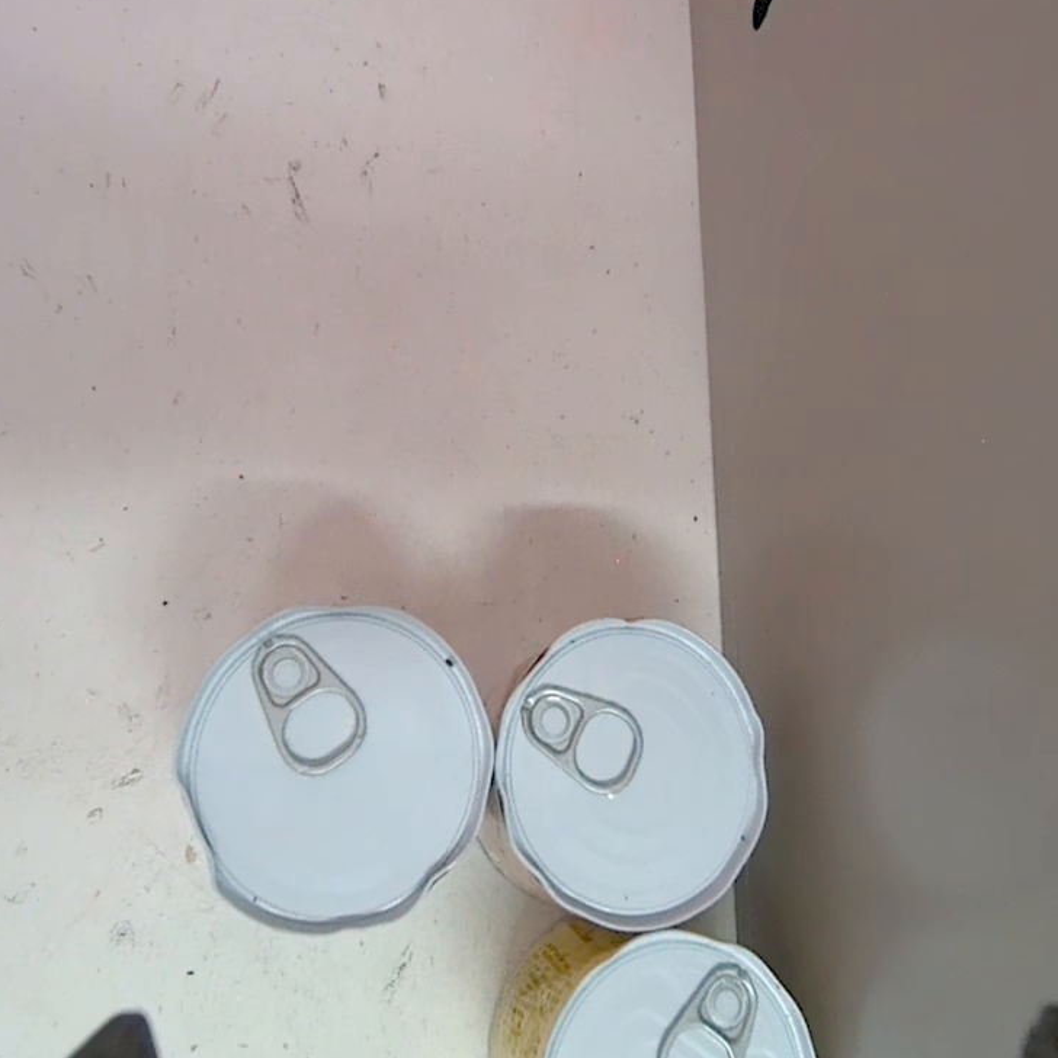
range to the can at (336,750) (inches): 9
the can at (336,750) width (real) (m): 0.07
